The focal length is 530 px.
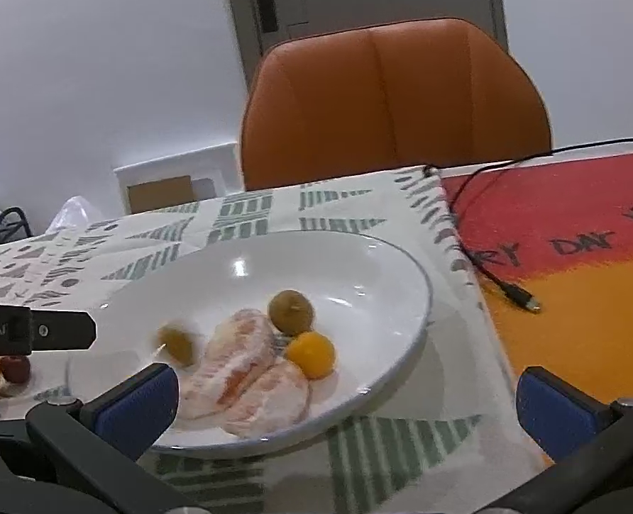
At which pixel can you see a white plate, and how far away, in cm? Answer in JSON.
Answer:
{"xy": [401, 271], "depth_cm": 30.9}

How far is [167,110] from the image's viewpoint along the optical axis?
176.2cm

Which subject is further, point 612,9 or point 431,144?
point 612,9

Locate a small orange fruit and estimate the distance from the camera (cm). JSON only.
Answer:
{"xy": [312, 354], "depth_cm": 27.1}

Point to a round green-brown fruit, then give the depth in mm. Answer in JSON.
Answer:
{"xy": [291, 310], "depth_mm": 312}

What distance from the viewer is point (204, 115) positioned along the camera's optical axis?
5.800 feet

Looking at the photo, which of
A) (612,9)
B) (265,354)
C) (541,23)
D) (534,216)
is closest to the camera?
(265,354)

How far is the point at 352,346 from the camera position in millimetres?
297

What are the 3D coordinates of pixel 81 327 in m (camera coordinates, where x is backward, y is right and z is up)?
(-0.217, -0.104, -0.032)

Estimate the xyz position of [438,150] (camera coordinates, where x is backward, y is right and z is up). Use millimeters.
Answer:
(-833, 196, 172)

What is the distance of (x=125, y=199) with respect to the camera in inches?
72.83

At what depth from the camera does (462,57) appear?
0.793 m

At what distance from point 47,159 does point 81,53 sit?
1.424 feet

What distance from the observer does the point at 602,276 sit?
0.327 metres

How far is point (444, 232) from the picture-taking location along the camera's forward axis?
0.376 meters

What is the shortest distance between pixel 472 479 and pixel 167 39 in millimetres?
1773

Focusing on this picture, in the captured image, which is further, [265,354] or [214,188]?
[214,188]

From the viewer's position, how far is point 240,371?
10.85 inches

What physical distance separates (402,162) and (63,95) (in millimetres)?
1459

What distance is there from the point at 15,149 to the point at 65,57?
0.429 metres
